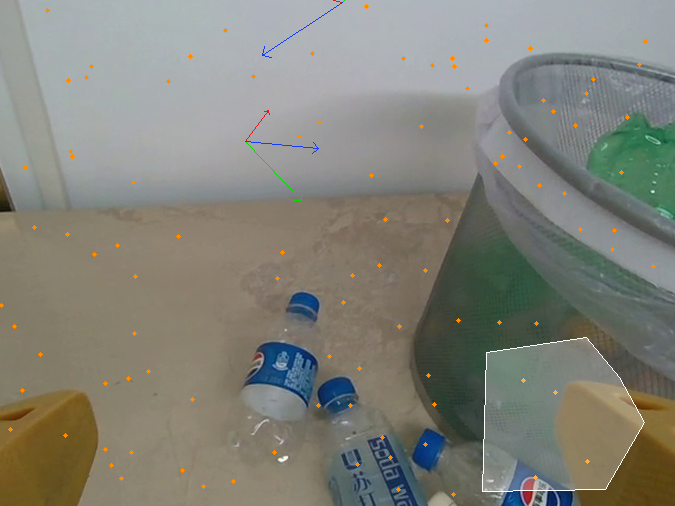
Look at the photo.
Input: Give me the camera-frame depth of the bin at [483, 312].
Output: approximately 35.1 centimetres
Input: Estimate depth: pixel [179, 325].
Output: approximately 45.7 centimetres
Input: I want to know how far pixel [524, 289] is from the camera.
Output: approximately 30.6 centimetres
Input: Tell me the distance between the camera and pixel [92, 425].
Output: approximately 9.5 centimetres
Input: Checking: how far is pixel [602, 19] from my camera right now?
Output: approximately 59.2 centimetres
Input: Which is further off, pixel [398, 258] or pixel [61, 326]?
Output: pixel [398, 258]
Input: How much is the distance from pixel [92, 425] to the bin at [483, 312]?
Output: approximately 30.2 centimetres
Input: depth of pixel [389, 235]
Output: approximately 61.8 centimetres
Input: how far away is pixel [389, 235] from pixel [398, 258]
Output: approximately 4.4 centimetres
